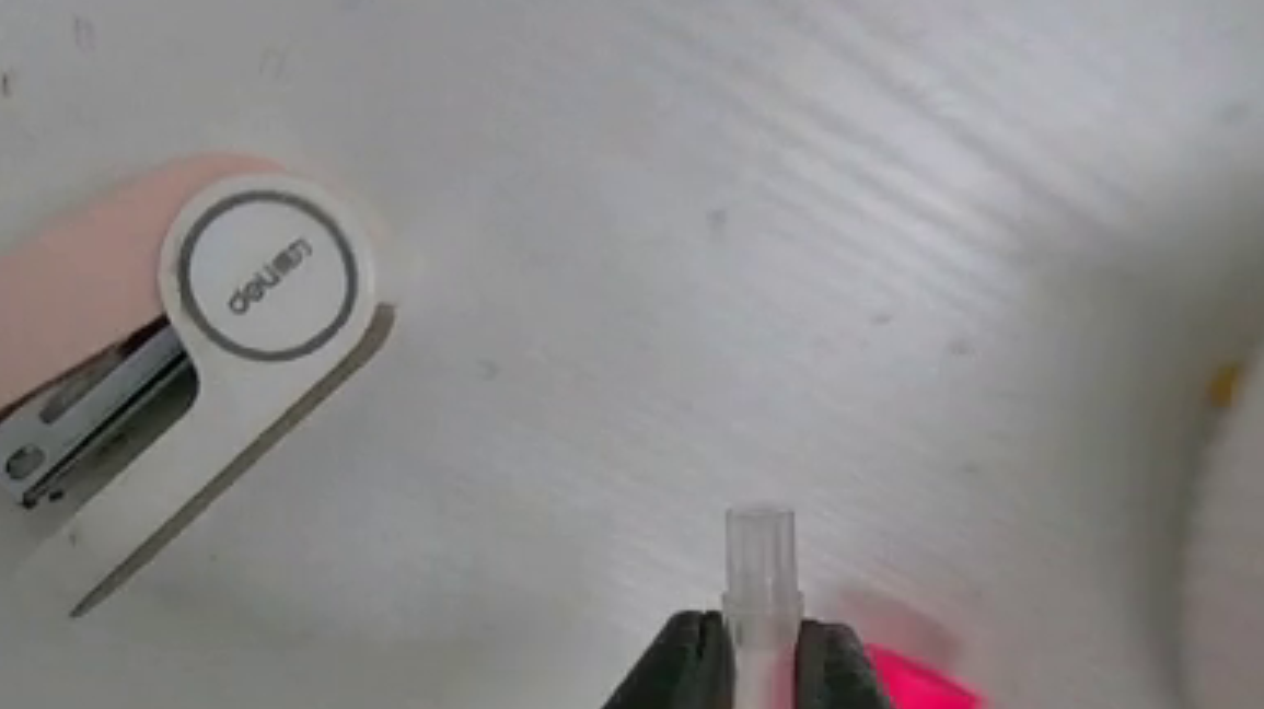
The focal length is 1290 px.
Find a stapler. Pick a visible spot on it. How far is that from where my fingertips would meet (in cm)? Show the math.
Where the fingertips would meet: at (769, 644), depth ≈ 14.9 cm
Stapler: at (123, 362), depth ≈ 16.1 cm
Forward = object depth − fingertip depth = 16.1 − 14.9 = 1.2 cm
Right of the fingertips ≈ -8.2 cm
Down from the fingertips ≈ -3.4 cm
Straight-line distance = √(forward² + right² + down²) = √(1.2² + (-8.2)² + (-3.4)²) = 9.0 cm
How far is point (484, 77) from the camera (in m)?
0.184
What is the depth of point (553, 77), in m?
0.186
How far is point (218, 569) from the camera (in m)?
0.185
